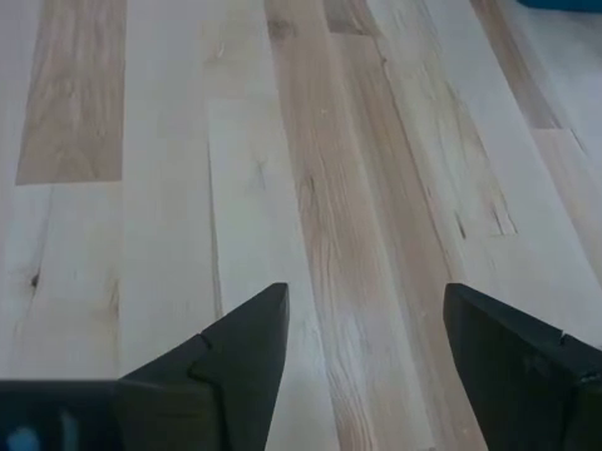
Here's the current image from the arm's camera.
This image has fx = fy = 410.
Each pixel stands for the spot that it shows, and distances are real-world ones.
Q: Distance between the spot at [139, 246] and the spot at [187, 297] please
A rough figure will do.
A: roughly 34mm
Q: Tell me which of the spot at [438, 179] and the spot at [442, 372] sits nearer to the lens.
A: the spot at [442, 372]
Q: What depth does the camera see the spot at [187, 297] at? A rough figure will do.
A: roughly 187mm
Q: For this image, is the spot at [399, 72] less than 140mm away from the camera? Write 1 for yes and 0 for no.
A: 0
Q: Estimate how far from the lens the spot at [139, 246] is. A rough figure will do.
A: roughly 194mm
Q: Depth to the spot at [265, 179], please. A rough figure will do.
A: roughly 221mm
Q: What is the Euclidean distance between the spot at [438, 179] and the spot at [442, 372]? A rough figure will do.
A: roughly 113mm
